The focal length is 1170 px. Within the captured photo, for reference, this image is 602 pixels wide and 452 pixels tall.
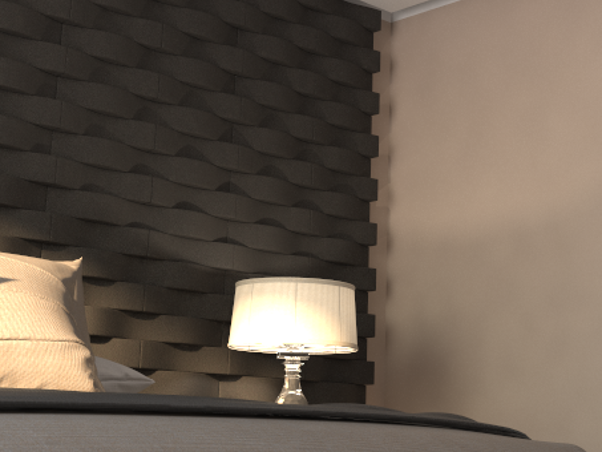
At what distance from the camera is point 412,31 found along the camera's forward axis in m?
5.38

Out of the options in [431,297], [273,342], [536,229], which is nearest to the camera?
[273,342]

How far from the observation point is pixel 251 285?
4121 mm

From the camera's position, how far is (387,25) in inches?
216

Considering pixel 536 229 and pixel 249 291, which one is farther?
pixel 536 229

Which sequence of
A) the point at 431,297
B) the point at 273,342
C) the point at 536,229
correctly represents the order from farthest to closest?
the point at 431,297, the point at 536,229, the point at 273,342

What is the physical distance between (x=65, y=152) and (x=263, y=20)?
3.72 feet

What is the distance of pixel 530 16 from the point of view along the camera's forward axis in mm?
4856

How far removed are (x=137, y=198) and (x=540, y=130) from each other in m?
1.66

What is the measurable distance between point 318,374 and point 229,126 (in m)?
1.07

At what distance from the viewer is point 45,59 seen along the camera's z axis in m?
4.12

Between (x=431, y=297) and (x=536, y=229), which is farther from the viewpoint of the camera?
(x=431, y=297)

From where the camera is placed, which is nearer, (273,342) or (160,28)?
(273,342)

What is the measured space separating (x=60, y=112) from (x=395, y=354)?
1901 millimetres

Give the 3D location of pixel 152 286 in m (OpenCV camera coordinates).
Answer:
(-0.54, 0.22, 4.31)

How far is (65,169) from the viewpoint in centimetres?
411

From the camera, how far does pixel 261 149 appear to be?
475 cm

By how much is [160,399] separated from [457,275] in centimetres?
309

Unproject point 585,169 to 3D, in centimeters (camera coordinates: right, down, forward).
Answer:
(112, -22, 454)

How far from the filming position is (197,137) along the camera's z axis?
457 cm

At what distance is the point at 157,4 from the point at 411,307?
5.63 ft

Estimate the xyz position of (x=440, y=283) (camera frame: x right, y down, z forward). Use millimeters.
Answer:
(602, 247, 5036)

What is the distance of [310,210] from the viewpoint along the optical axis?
16.0ft
